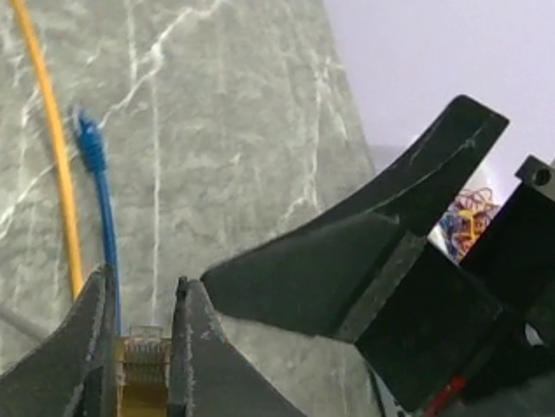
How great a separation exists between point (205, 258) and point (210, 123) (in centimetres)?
11.4

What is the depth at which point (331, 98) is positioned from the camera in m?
0.75

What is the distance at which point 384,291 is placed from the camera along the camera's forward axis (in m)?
0.26

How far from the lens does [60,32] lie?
402 millimetres

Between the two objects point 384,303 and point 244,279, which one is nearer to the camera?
point 244,279

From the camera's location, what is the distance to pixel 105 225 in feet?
1.24

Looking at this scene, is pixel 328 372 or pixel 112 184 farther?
pixel 328 372

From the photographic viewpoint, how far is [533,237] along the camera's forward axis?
24.3cm

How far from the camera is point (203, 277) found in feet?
0.71

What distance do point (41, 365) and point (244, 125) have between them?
18.95 inches

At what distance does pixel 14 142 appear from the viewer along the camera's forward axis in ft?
1.13

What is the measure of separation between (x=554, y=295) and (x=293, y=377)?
315mm

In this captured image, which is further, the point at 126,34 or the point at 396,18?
the point at 396,18

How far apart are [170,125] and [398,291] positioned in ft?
0.85

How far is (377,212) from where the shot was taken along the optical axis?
23.5 cm

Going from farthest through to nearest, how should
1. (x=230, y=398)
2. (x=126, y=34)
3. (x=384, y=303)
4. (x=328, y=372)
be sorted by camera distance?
(x=328, y=372), (x=126, y=34), (x=384, y=303), (x=230, y=398)

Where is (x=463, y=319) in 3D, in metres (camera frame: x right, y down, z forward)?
(0.061, 0.037, 0.237)

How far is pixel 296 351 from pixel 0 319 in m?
0.27

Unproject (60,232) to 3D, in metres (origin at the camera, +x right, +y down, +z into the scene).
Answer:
(-0.115, 0.013, 0.353)

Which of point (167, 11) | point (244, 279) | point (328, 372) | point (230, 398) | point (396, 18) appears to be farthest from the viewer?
point (396, 18)

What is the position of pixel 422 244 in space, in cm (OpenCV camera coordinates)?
(5.1, 1.3, 25.4)

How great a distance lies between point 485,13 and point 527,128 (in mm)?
133

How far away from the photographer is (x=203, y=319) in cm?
11.5
